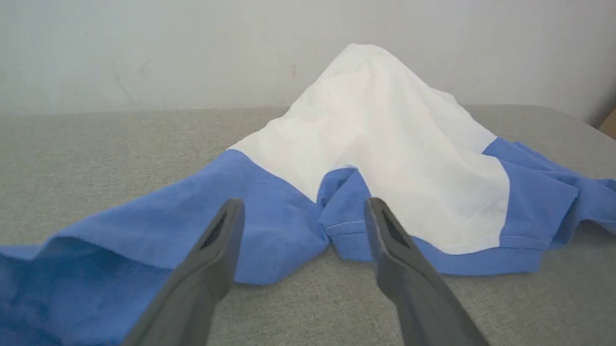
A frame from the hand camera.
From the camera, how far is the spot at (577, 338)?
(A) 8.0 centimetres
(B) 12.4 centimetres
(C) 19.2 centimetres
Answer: (C) 19.2 centimetres
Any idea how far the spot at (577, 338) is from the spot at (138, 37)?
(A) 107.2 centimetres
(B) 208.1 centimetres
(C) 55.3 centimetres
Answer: (C) 55.3 centimetres
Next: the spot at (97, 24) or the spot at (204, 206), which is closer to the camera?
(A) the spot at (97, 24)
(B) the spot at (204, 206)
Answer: (B) the spot at (204, 206)
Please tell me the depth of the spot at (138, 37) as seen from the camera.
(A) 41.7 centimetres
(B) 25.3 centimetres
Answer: (A) 41.7 centimetres
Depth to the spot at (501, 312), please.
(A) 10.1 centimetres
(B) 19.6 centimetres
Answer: (B) 19.6 centimetres
